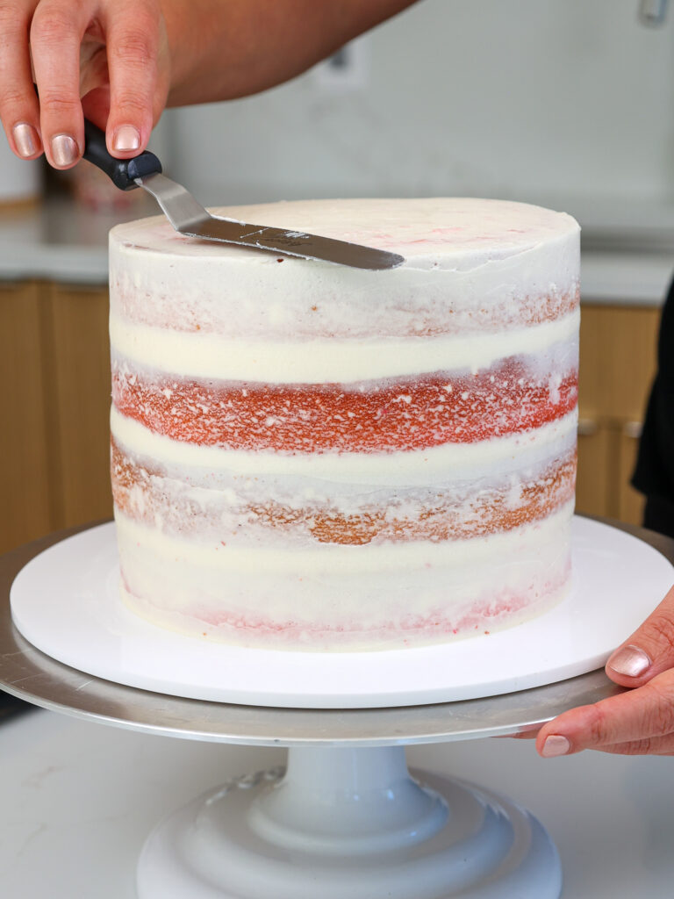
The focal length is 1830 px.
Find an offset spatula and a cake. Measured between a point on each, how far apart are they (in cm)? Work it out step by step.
Offset spatula: pixel (224, 226), depth ≈ 68.8 cm
Cake: pixel (347, 425), depth ≈ 67.1 cm
Offset in the image plane ≈ 8.8 cm
Depth offset = 68.8 − 67.1 = 1.7 cm
Total distance = √(offset in the image plane² + depth offset²) = √(8.8² + 1.7²) = 9.0 cm
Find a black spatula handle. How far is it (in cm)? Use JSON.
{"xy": [117, 165], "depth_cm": 71.4}
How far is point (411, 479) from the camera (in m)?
0.68
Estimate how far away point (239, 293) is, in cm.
67.0
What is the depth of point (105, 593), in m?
0.76
